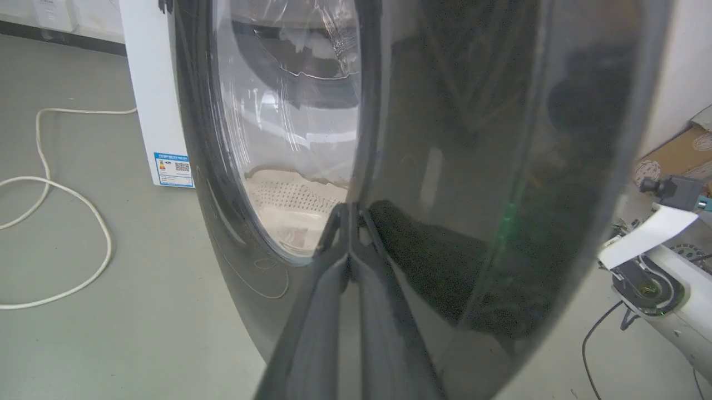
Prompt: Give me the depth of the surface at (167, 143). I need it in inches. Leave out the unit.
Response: 21

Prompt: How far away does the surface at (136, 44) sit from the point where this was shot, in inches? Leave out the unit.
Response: 15

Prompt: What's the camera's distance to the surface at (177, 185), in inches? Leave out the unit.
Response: 25

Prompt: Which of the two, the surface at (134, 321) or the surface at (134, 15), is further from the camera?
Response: surface at (134, 321)

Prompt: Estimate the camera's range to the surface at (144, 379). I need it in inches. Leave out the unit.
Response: 17

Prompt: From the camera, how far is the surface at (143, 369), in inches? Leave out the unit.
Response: 18

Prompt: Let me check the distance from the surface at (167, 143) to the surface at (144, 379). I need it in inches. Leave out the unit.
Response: 17

